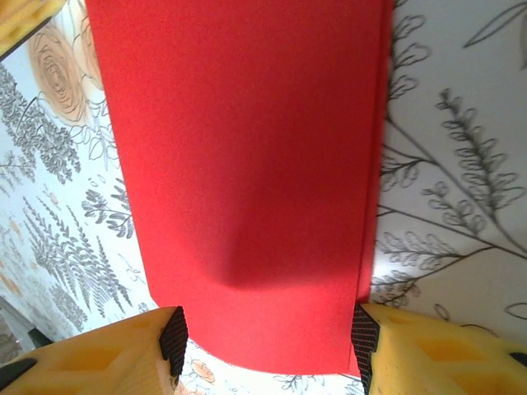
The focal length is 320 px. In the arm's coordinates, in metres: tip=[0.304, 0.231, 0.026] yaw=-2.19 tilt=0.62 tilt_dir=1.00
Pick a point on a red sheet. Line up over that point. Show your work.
Red sheet: pixel (245, 104)
Spot straight below the gripper: (289, 297)
Gap right in the image ≈ -0.013 m
Gap up in the image ≈ 0.058 m
Image right, in the arm's axes = (cos(yaw), sin(yaw)) = (cos(-2.19), sin(-2.19)) = (-0.580, -0.814)
Image up, in the arm's axes = (-sin(yaw), cos(yaw)) = (0.814, -0.580)
Move = gap right × image right + gap up × image up = -0.013 × (-0.580, -0.814) + 0.058 × (0.814, -0.580) = (0.055, -0.023) m
Target = tip + move = (0.304, 0.231) + (0.055, -0.023) = (0.359, 0.208) m
Length of the move = √(0.055² + (-0.023)²) = 0.060 m
Lined up before the move (within 0.02 m)? 0.060 ≥ 0.02, so no
